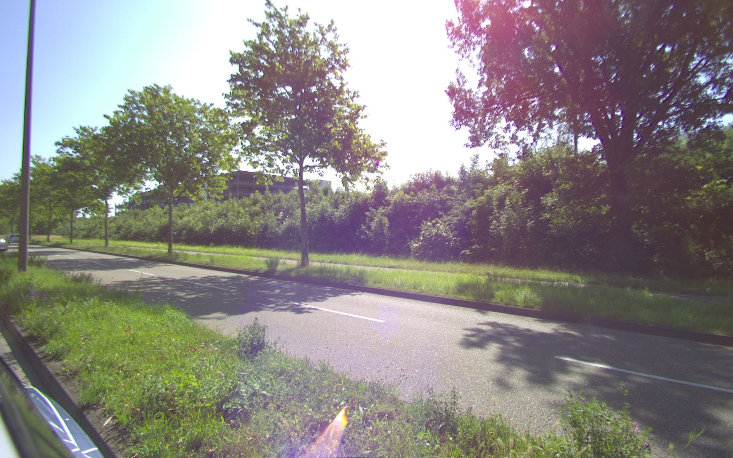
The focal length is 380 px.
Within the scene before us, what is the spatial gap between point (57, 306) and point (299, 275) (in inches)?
343

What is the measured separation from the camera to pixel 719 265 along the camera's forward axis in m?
14.8

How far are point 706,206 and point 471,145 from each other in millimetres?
9815

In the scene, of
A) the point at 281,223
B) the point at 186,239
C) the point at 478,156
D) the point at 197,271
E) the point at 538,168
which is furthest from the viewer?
the point at 186,239

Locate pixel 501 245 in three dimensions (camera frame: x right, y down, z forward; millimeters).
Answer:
(8119, 1036, 22058)

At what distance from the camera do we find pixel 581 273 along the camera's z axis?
689 inches

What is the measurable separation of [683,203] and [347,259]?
16950 millimetres

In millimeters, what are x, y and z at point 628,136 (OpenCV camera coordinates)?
(12372, -4088, 17605)

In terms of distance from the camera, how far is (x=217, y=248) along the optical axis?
127ft

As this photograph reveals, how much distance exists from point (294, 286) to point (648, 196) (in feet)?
47.9

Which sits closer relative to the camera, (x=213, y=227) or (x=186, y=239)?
(x=213, y=227)

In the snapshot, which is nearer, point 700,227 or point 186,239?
point 700,227

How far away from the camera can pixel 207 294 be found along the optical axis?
406 inches

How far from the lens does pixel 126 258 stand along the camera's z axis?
2634 cm

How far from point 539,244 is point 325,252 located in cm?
1579

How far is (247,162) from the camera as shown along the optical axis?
1899 centimetres

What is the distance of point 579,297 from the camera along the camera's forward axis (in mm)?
8744

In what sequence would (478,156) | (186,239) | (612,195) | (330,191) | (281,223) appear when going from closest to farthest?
(612,195) → (478,156) → (281,223) → (330,191) → (186,239)

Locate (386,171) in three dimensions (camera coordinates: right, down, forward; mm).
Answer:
(1278, -2673, 18558)

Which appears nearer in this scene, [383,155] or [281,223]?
[383,155]

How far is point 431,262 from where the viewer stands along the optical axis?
22.9 meters

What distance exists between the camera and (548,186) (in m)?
24.8

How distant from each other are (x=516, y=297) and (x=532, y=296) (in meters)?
0.36
